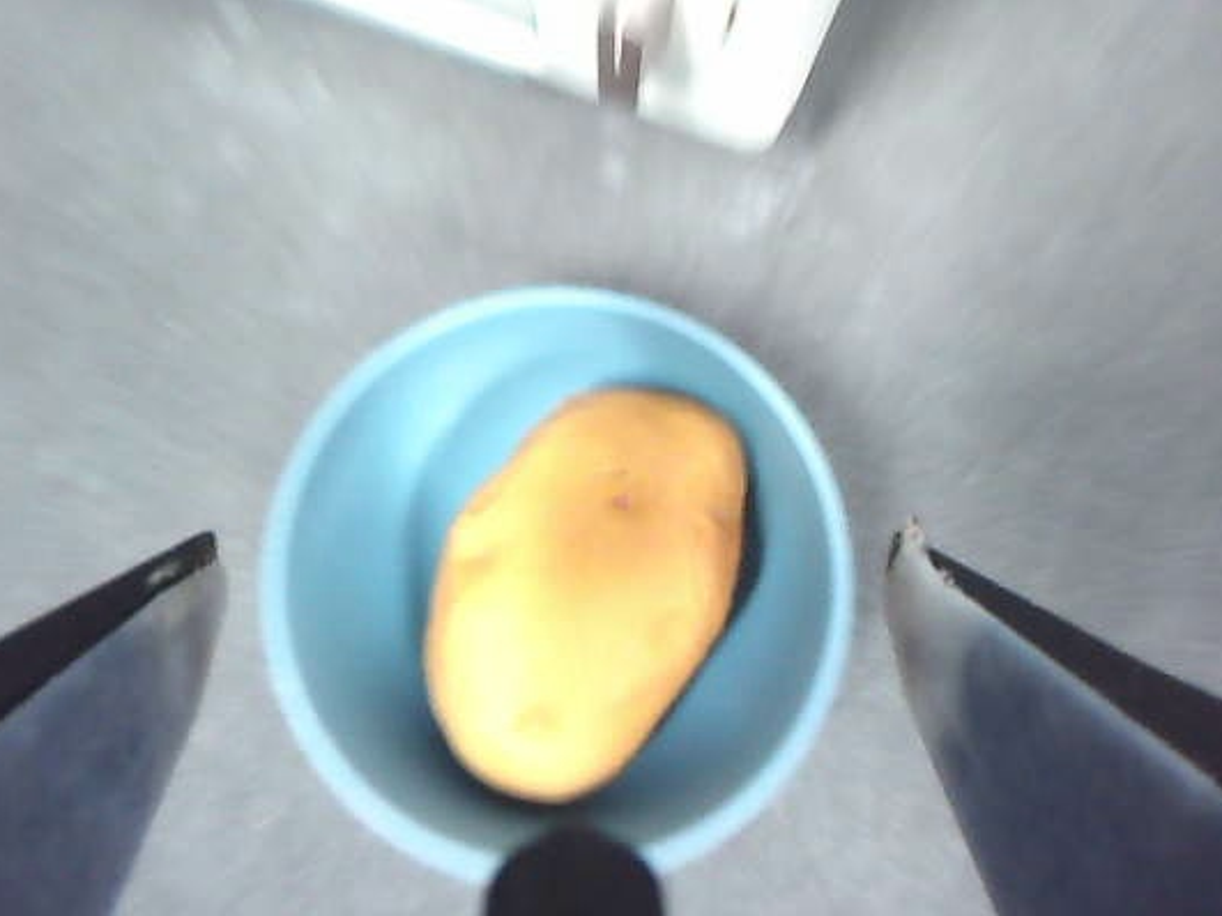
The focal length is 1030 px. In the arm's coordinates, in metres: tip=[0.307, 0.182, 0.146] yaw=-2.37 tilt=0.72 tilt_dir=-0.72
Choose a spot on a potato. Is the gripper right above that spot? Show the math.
Potato: pixel (587, 571)
Spot straight below the gripper: (578, 624)
Gap right in the picture ≈ 0.002 m
Gap up in the picture ≈ 0.011 m
Picture right, in the arm's axes = (cos(yaw), sin(yaw)) = (cos(-2.37), sin(-2.37)) = (-0.717, -0.697)
Picture up, in the arm's axes = (-sin(yaw), cos(yaw)) = (0.697, -0.717)
Move = gap right * picture right + gap up * picture up = 0.002 * (-0.717, -0.697) + 0.011 * (0.697, -0.717) = (0.006, -0.009) m
Target = tip + move = (0.307, 0.182) + (0.006, -0.009) = (0.313, 0.173) m
Length of the move = sqrt(0.006^2 + (-0.009)^2) = 0.011 m
Lined up (within 0.02 m)? 0.011 < 0.02, so yes
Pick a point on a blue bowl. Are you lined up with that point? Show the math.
Blue bowl: pixel (438, 408)
Spot straight below the gripper: (578, 624)
Gap right in the picture ≈ -0.035 m
Gap up in the picture ≈ 0.053 m
Picture right, in the arm's axes = (cos(yaw), sin(yaw)) = (cos(-2.37), sin(-2.37)) = (-0.717, -0.697)
Picture up, in the arm's axes = (-sin(yaw), cos(yaw)) = (0.697, -0.717)
Move = gap right * picture right + gap up * picture up = -0.035 * (-0.717, -0.697) + 0.053 * (0.697, -0.717) = (0.062, -0.014) m
Target = tip + move = (0.307, 0.182) + (0.062, -0.014) = (0.369, 0.168) m
Length of the move = sqrt(0.062^2 + (-0.014)^2) = 0.064 m
Lined up (within 0.02 m)? 0.064 >= 0.02, so no
